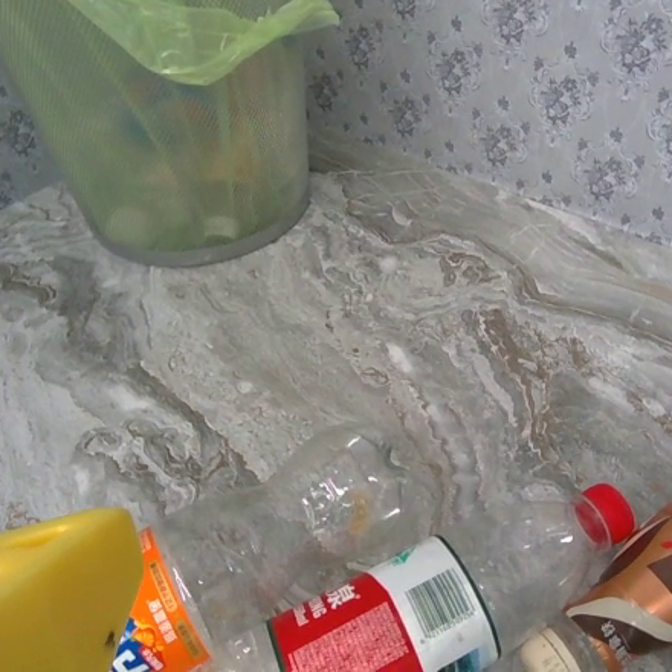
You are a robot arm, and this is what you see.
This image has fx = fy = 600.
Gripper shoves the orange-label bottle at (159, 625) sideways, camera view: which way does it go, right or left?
left

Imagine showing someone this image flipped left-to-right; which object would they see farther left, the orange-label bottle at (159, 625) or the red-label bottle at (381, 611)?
the red-label bottle

